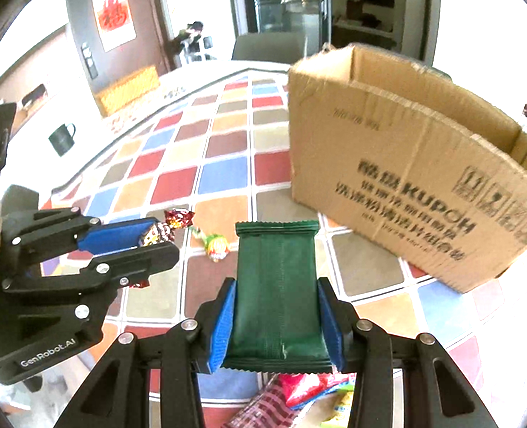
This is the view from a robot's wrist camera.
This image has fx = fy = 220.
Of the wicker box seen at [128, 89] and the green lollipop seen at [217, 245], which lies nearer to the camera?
the green lollipop
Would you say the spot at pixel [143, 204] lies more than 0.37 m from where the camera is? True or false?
false
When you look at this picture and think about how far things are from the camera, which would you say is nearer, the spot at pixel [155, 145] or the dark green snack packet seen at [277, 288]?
the dark green snack packet seen at [277, 288]
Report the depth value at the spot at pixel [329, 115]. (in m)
0.140 m
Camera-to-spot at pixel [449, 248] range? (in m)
0.134 m
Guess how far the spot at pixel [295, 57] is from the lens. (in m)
0.696 m
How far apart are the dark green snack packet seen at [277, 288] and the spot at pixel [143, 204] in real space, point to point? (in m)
0.257 m
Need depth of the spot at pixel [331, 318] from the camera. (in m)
0.077 m
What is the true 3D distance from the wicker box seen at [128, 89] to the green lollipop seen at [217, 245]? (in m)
0.799 m
